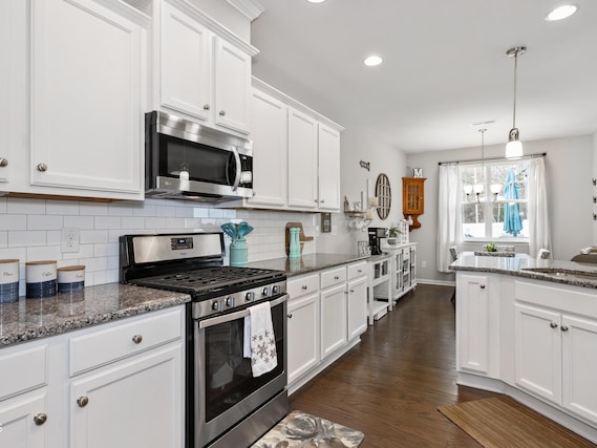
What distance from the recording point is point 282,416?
2210 millimetres

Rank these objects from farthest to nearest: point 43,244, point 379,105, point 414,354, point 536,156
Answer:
point 536,156 → point 379,105 → point 414,354 → point 43,244

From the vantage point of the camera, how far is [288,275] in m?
2.30

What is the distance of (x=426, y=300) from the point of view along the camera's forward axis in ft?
18.1

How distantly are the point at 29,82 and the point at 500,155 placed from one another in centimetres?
699

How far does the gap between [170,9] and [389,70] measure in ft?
7.15

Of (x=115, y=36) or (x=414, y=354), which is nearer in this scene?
(x=115, y=36)

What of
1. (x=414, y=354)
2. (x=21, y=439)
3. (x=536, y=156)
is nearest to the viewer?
(x=21, y=439)

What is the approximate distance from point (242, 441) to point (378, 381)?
128 centimetres

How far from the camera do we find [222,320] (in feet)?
5.65

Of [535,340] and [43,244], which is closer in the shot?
[43,244]

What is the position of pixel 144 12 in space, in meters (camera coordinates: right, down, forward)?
(-0.82, -1.13, 1.81)

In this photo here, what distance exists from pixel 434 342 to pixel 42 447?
3428 millimetres

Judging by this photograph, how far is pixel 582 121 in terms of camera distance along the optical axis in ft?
16.1

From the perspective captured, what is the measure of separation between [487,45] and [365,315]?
2797 mm

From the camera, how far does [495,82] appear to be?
354 centimetres

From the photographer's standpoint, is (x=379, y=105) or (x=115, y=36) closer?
(x=115, y=36)

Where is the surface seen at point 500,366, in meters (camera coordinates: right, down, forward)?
(1.50, 1.06, 2.48)

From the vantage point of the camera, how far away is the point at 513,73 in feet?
10.9

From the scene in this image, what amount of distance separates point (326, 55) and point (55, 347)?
2.87 metres

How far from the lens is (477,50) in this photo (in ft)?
9.53

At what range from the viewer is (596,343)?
1.90 metres

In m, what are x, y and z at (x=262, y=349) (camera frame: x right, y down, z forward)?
(-0.20, 0.73, 1.95)
